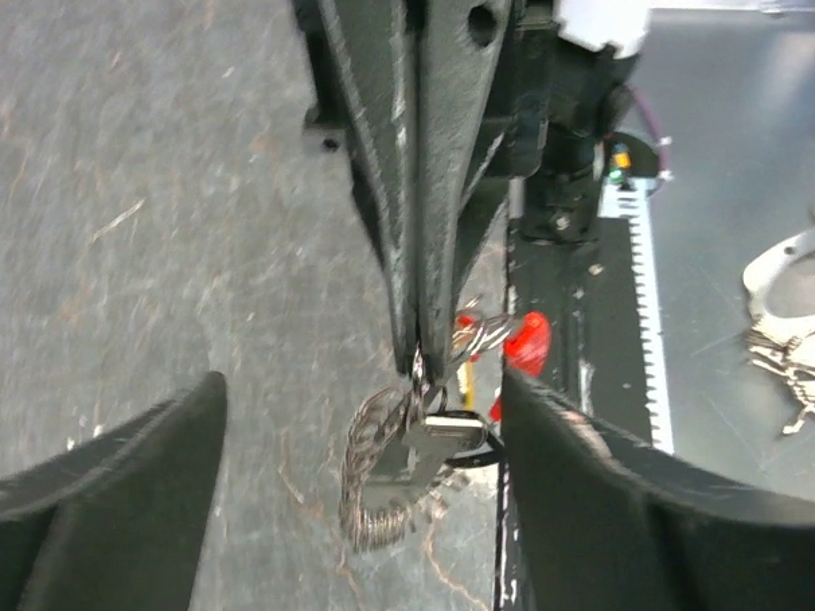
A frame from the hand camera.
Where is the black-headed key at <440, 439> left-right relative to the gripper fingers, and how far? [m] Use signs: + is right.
+0.021
